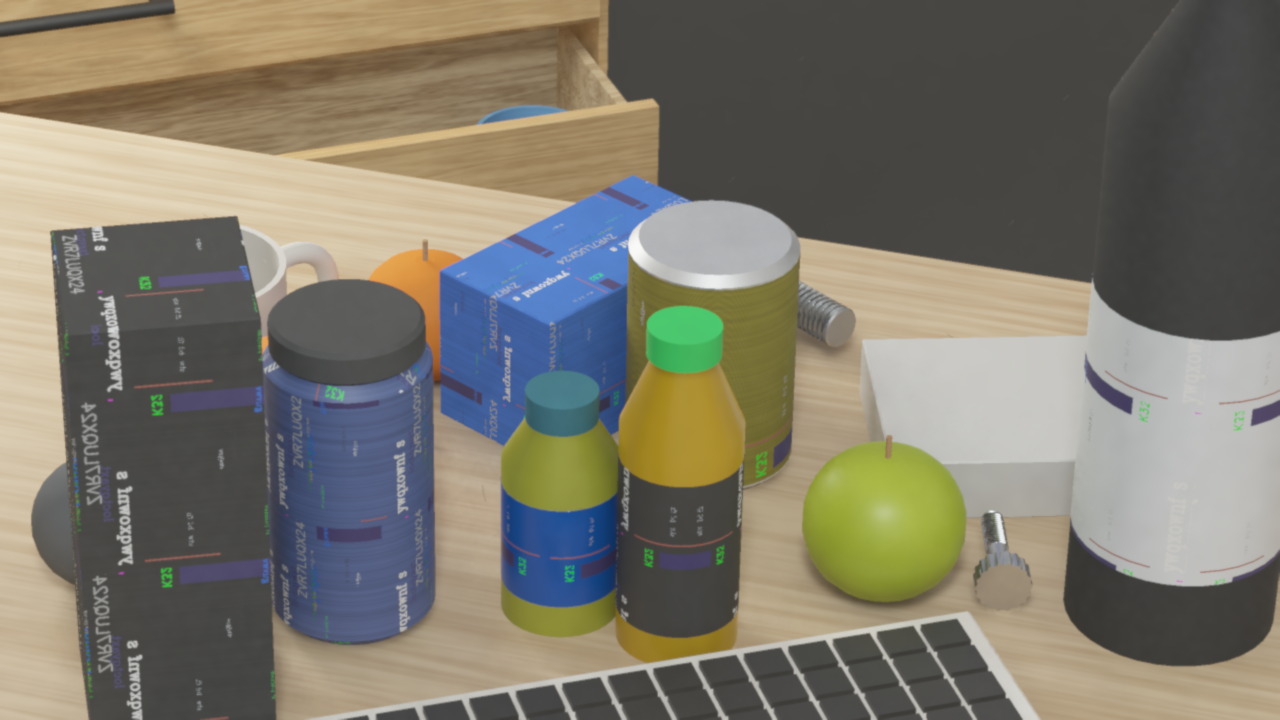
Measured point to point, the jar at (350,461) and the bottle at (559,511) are 0.09 meters apart.
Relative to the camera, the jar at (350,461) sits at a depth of 1.50 meters.
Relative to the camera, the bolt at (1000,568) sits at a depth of 1.58 meters.
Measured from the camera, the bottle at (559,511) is 1.53 meters away.
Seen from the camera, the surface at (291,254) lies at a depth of 1.70 meters.
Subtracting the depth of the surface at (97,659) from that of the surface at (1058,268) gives 1.66 meters.
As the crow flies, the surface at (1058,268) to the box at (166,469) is 1.78 meters.
